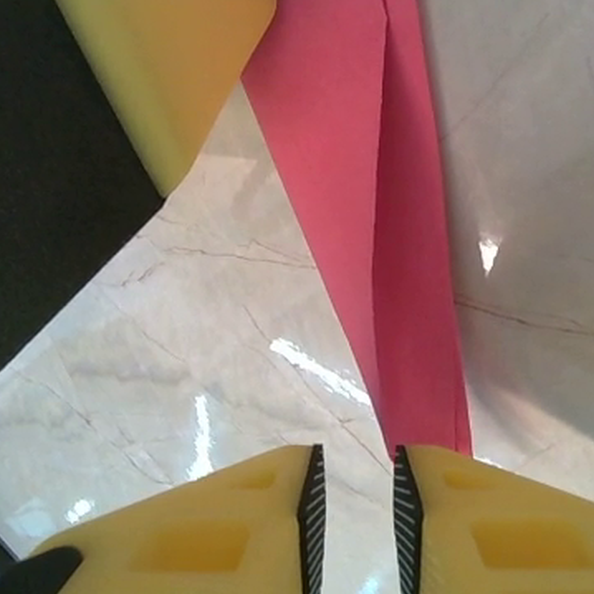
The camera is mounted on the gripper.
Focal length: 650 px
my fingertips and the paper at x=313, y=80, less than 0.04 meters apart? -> No.
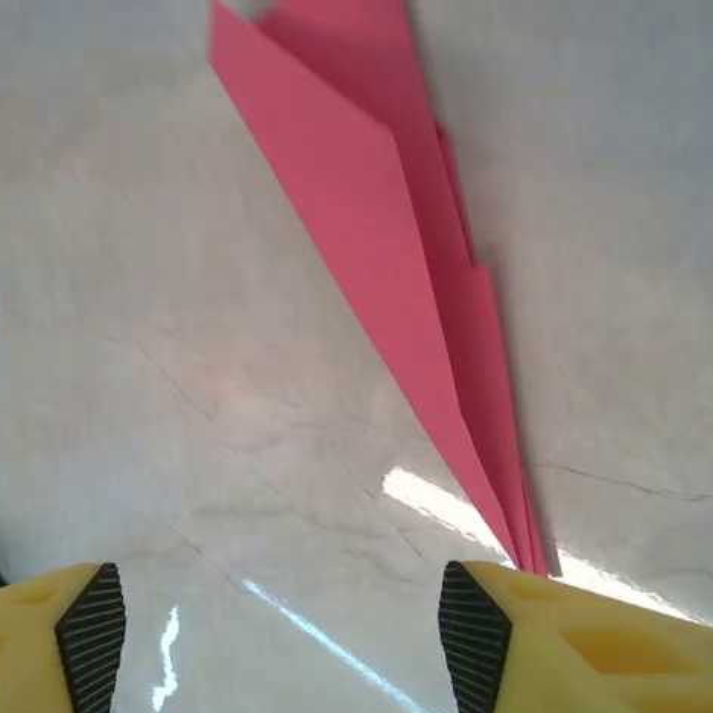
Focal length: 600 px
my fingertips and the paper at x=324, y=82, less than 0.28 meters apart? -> Yes.
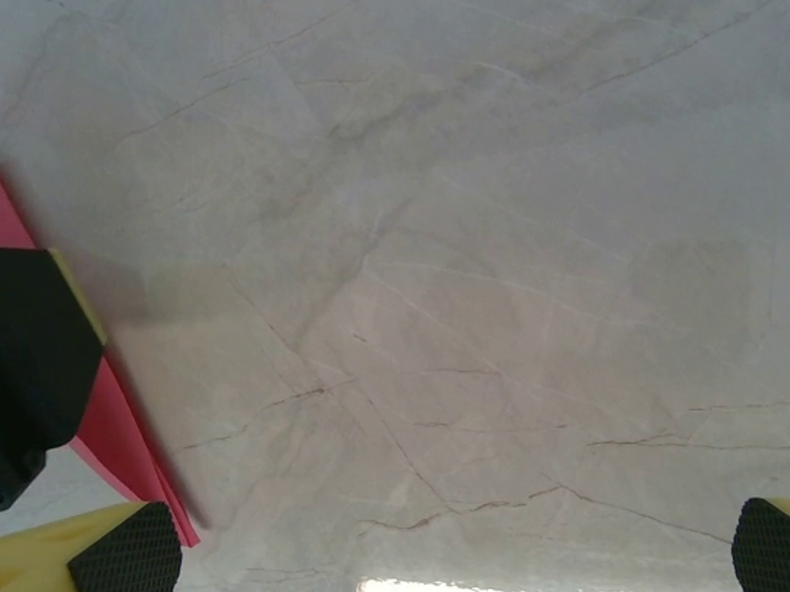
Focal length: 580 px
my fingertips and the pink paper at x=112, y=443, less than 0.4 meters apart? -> Yes.
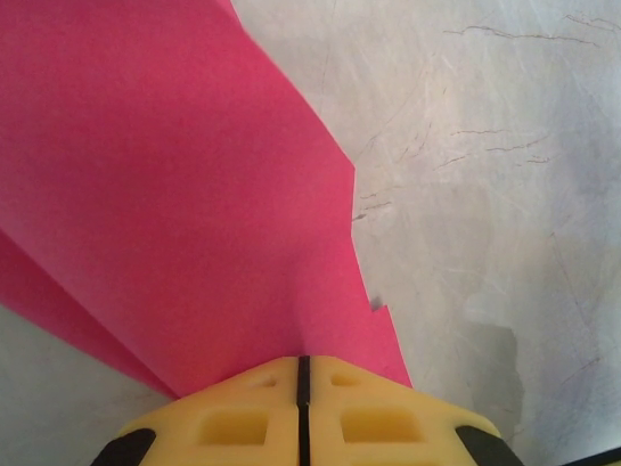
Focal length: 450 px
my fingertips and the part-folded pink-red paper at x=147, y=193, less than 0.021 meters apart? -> No.
